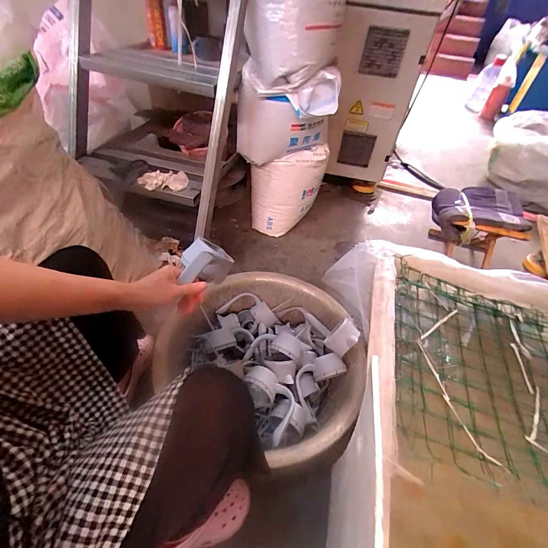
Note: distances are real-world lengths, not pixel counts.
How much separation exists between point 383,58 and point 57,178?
1.156m

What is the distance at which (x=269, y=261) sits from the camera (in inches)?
52.31

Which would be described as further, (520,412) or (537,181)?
(537,181)

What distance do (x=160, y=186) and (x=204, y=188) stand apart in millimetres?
163

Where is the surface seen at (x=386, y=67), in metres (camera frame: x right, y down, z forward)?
(0.434, -0.793, 1.186)

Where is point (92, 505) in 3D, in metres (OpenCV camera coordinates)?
(-0.182, 0.233, 0.310)

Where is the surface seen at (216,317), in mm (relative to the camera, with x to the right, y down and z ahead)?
(-189, 141, 1008)

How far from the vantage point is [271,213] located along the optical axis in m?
1.338

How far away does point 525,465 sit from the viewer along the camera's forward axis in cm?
64.5

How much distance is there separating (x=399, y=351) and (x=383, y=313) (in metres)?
0.105

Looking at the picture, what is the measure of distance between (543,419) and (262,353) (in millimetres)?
709

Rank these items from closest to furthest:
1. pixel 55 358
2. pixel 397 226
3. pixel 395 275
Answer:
pixel 55 358 → pixel 395 275 → pixel 397 226

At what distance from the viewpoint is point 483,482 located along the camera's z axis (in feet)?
1.978

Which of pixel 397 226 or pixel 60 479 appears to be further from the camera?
pixel 397 226

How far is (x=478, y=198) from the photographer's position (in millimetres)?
1343

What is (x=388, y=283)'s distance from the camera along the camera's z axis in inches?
35.64

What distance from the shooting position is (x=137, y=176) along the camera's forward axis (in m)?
1.098

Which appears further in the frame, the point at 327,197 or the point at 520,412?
the point at 327,197

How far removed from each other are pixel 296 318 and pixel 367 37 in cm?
104.0

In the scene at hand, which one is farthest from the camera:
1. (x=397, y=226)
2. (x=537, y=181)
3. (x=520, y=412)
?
(x=537, y=181)

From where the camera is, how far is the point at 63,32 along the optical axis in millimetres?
1181

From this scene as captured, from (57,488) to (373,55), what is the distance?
142.4 cm

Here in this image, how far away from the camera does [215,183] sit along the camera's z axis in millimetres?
1173
